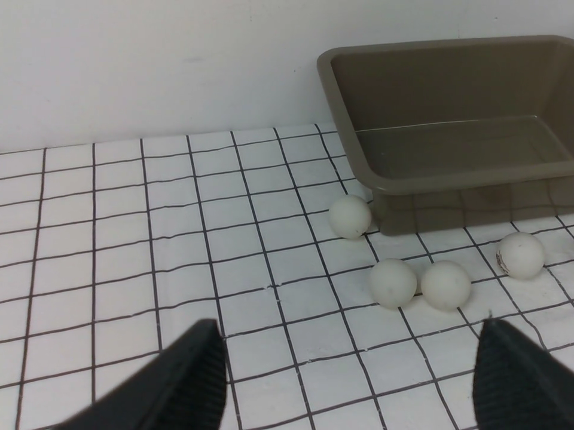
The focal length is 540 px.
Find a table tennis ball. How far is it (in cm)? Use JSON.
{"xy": [445, 282], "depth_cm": 43.5}
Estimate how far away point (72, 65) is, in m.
0.529
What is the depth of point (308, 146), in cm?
60.2
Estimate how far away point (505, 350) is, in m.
0.100
